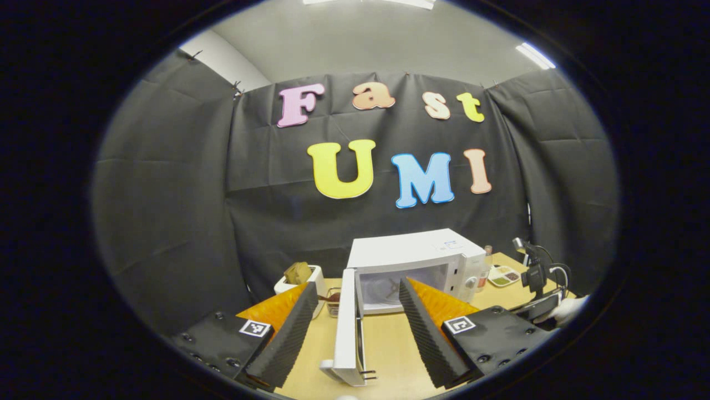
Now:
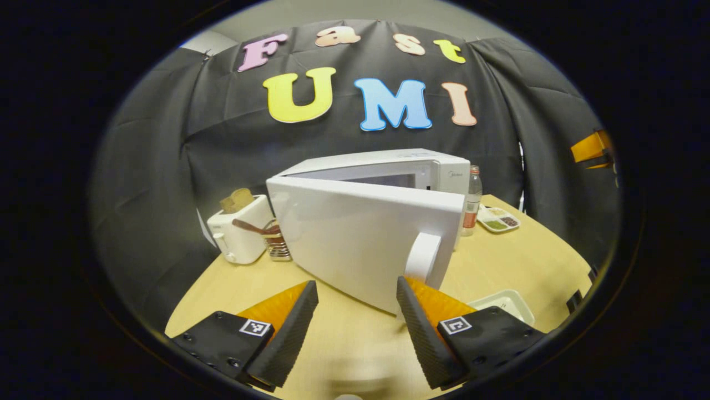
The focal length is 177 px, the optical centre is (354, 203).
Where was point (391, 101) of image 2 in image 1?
[422, 178]
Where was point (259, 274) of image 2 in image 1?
[321, 328]
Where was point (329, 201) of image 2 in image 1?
hidden
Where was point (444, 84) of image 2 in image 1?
[465, 152]
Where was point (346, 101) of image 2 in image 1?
[384, 177]
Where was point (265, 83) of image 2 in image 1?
[309, 150]
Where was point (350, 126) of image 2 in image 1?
[387, 203]
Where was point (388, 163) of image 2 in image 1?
[432, 259]
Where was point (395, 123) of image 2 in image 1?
[424, 200]
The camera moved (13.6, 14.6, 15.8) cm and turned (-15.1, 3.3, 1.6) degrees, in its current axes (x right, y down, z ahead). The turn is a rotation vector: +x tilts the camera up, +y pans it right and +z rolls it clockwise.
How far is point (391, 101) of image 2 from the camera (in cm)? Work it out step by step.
In image 1: (422, 178)
Lens distortion: too large to triangulate
Depth ≈ 70.1 cm
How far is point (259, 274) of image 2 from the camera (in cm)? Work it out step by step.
In image 1: (321, 328)
Lens distortion: too large to triangulate
Depth ≈ 41.4 cm
